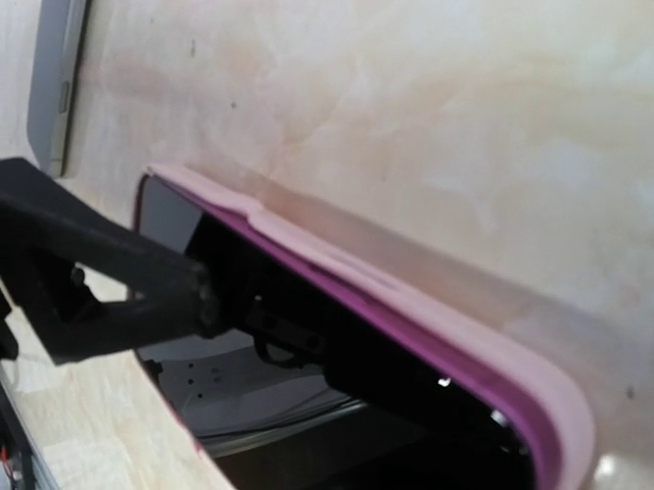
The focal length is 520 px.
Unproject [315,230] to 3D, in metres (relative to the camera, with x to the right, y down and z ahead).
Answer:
(-0.002, -0.004, 0.122)

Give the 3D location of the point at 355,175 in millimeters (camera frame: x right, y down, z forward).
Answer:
(7, -15, 111)

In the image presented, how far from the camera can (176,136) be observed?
0.166 meters

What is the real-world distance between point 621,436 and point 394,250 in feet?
0.179

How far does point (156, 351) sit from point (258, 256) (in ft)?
0.228

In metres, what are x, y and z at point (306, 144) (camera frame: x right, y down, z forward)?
(-0.004, -0.024, 0.121)

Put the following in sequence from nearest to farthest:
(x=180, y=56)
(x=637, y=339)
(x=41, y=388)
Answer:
(x=637, y=339) → (x=180, y=56) → (x=41, y=388)

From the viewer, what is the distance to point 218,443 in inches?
6.00

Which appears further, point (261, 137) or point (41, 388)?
point (41, 388)

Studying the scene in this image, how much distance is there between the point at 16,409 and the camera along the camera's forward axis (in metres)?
0.446

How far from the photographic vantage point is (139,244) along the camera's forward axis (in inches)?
4.78

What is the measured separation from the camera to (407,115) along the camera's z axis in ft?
0.327

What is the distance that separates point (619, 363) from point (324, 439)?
73 millimetres

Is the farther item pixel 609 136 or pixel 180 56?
pixel 180 56

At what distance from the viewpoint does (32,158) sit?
1.015ft

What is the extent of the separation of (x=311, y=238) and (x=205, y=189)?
0.041 m

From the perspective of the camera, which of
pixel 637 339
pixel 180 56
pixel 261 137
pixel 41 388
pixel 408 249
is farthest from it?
pixel 41 388

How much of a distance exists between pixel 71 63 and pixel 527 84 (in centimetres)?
23.1

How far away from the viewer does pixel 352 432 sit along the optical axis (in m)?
0.116

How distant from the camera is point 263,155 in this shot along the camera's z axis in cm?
13.3

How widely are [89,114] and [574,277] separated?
21.9 centimetres

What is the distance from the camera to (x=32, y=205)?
125 mm
